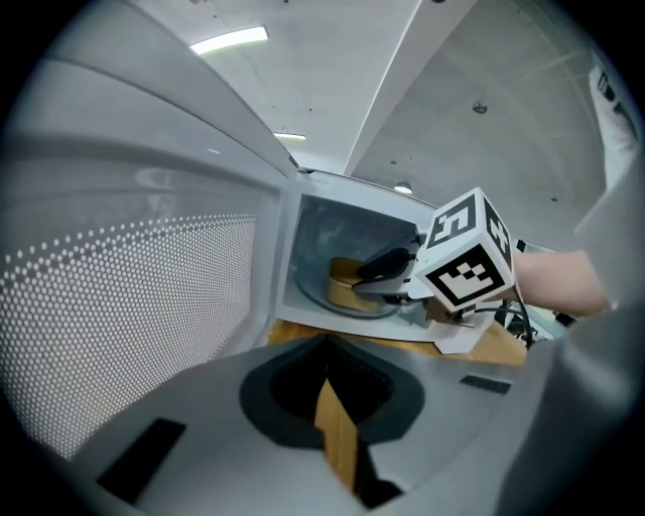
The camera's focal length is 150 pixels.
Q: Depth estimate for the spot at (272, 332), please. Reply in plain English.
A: From where the picture was taken, the spot at (272, 332) is about 22.6 cm away.
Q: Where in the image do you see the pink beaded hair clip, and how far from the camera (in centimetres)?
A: The camera can't see the pink beaded hair clip from here.
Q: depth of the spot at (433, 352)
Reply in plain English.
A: Along the camera's viewing axis, the spot at (433, 352) is 23.5 cm out.
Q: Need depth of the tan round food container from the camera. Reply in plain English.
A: The tan round food container appears at a camera distance of 34.6 cm.
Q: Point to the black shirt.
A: I don't see the black shirt anywhere in the frame.
